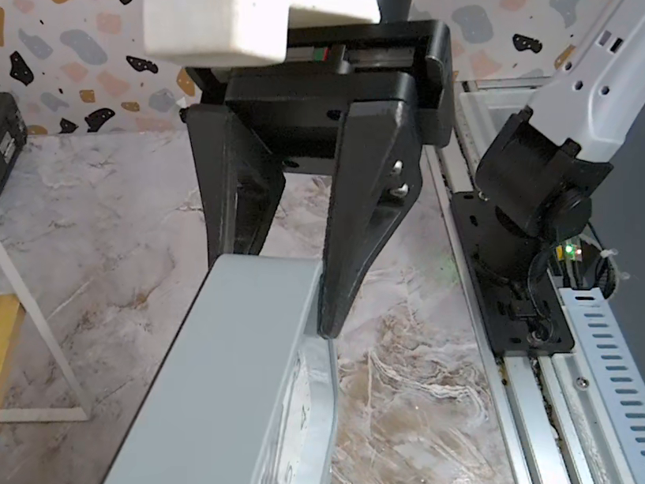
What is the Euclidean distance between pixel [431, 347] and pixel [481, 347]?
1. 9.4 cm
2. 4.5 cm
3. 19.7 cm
2
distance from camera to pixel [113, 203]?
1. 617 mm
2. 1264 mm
1
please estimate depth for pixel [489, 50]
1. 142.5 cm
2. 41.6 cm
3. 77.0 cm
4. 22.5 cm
3
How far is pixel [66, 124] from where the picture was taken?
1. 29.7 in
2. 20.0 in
1
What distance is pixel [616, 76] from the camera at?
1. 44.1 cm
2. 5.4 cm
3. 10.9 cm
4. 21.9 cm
1
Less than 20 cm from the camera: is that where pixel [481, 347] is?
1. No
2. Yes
1
